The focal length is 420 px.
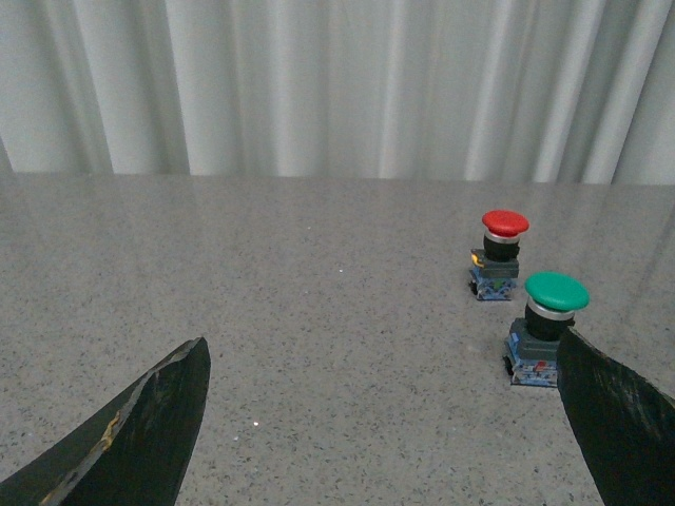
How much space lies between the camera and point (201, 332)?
340 millimetres

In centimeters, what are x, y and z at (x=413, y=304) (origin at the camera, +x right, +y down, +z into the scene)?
(6.9, 4.0, 37.9)

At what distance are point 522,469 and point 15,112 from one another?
0.809 metres

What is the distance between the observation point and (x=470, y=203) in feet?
1.951

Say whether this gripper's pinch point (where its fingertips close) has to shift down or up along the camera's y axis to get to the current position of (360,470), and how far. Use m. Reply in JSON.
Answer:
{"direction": "down", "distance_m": 0.098}

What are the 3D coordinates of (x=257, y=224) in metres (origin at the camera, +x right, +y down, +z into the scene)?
(-0.098, -0.044, 0.523)

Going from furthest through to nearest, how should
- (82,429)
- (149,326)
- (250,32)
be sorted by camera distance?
(250,32)
(149,326)
(82,429)

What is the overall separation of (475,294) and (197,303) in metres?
0.253

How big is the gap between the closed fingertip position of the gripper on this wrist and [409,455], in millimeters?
174

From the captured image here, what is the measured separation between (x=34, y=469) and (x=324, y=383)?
242mm

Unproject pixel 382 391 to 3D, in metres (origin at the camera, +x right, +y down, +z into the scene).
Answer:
(0.031, 0.091, 0.288)

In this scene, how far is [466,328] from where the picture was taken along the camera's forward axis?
1.146 feet

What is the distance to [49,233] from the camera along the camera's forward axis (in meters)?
0.495

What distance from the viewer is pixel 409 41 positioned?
0.589 metres

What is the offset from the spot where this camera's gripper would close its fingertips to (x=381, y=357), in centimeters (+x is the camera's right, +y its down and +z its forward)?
(2.4, 5.3, 21.6)

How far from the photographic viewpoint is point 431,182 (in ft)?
2.209

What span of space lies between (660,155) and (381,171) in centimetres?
43.1

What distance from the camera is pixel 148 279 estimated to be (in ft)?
1.343

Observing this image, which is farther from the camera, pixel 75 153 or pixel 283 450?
pixel 75 153

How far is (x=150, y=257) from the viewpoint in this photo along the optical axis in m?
0.447

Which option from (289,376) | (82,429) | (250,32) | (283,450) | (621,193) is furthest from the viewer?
(621,193)

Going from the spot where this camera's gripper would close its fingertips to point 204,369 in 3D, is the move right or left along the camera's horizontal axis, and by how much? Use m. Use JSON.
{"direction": "left", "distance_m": 0.039}

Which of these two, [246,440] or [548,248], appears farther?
[548,248]

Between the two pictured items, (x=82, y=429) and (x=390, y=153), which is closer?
(x=82, y=429)

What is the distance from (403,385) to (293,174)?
0.465 meters

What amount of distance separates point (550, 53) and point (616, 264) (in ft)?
1.106

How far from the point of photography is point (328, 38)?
0.599 meters
